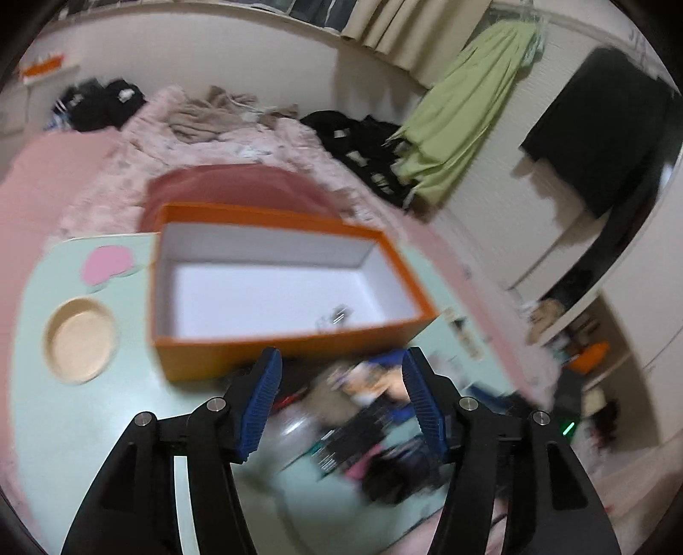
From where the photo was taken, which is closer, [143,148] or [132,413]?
[132,413]

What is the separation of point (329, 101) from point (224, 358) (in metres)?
1.342

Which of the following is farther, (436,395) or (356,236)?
(356,236)

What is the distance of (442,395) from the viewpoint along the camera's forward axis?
7.7 cm

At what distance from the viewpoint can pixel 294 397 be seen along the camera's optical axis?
0.162m

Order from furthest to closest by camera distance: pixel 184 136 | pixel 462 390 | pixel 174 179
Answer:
pixel 184 136
pixel 174 179
pixel 462 390

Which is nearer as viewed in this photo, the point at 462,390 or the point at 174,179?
the point at 462,390

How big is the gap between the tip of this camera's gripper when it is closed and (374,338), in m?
0.085

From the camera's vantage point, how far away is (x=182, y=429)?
0.062 meters

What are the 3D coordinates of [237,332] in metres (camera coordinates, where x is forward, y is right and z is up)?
(0.209, -0.087, -0.040)

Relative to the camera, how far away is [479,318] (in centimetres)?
79.5

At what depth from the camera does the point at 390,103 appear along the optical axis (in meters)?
1.167

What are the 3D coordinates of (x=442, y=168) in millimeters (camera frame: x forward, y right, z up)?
(931, 416, 479)

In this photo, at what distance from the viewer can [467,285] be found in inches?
36.10

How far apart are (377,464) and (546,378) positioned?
2.901ft

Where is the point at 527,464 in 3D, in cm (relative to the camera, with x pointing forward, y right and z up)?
(4.7, 5.4, -5.1)

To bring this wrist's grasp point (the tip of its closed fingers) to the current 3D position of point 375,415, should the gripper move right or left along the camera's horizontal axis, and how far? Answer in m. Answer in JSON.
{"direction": "right", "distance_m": 0.029}

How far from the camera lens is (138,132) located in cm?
54.1

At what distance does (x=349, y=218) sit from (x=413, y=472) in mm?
705

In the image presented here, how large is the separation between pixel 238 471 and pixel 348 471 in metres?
0.083

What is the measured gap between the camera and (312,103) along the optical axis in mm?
1056

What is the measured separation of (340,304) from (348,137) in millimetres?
1130

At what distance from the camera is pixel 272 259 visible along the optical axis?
27.1 cm

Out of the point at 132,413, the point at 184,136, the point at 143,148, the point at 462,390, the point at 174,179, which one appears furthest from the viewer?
the point at 184,136

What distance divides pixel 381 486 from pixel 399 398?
73mm

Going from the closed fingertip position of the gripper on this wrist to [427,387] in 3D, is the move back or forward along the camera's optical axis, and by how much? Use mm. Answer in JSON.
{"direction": "back", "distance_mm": 48}

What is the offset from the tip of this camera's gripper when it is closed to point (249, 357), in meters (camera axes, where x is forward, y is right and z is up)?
(0.028, -0.059, -0.011)
